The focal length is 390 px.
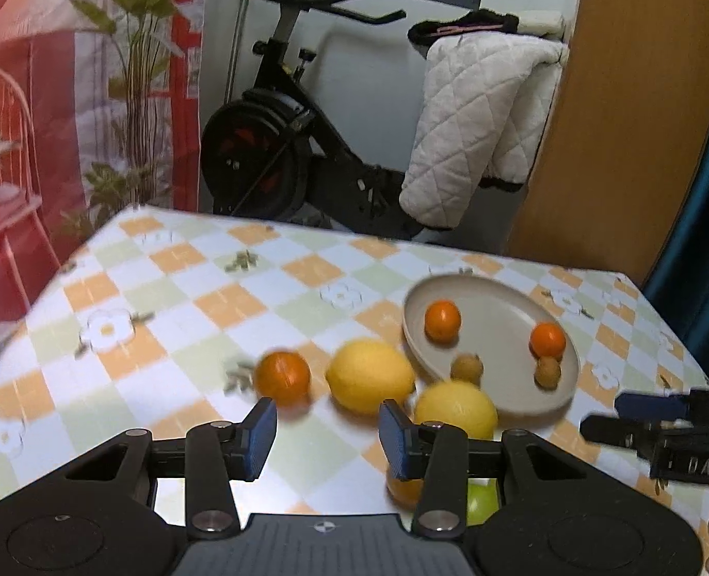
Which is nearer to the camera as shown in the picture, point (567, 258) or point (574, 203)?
point (574, 203)

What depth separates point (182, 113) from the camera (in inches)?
35.05

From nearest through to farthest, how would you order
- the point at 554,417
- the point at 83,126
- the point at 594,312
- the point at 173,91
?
1. the point at 554,417
2. the point at 594,312
3. the point at 83,126
4. the point at 173,91

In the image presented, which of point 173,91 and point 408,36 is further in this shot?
point 408,36

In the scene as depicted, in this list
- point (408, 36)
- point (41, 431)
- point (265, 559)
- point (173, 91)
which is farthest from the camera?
point (408, 36)

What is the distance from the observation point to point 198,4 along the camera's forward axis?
747 mm

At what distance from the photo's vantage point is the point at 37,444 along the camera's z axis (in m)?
0.19

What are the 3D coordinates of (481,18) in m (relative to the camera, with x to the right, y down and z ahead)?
(0.344, -0.713, 0.791)

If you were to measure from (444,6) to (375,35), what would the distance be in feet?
0.89

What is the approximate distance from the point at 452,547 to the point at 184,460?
0.06 metres

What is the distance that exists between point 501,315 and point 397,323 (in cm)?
12.8

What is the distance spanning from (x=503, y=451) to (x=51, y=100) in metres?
0.89

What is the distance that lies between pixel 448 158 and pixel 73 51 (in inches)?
33.40

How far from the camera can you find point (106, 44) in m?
0.58

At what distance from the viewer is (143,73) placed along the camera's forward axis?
0.72 metres

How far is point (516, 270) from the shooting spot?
533mm

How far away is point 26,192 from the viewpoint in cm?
56.4

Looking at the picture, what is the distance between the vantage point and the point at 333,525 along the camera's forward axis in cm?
5.7

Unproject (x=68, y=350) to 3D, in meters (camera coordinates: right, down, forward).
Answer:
(-0.253, 0.052, 0.270)

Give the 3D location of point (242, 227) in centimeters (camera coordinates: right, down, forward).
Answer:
(-14.7, -8.2, 49.4)

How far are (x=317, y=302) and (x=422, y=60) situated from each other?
1.12m

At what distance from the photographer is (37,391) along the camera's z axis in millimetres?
229

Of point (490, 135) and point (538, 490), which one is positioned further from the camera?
point (490, 135)
